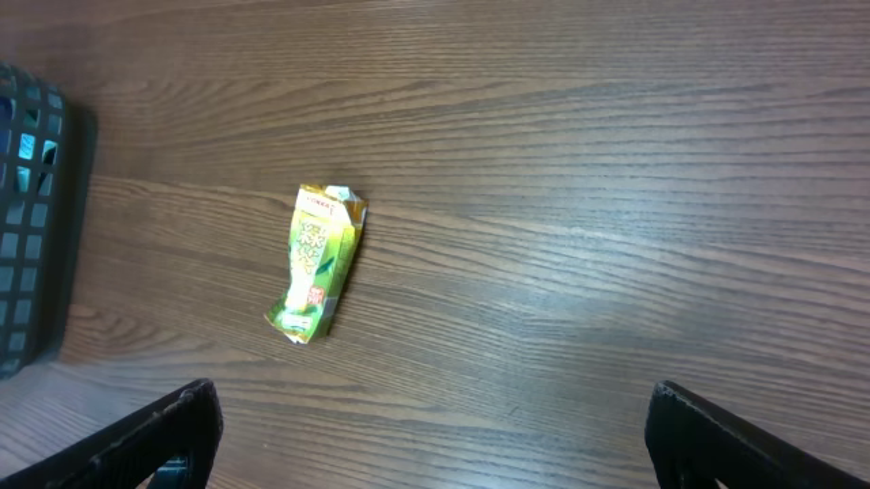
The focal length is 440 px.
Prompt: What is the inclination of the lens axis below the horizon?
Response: 70°

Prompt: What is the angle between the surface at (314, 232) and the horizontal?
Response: 25°

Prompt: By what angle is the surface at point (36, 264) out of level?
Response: 73°

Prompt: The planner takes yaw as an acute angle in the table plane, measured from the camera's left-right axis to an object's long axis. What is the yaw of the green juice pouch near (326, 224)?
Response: 77°

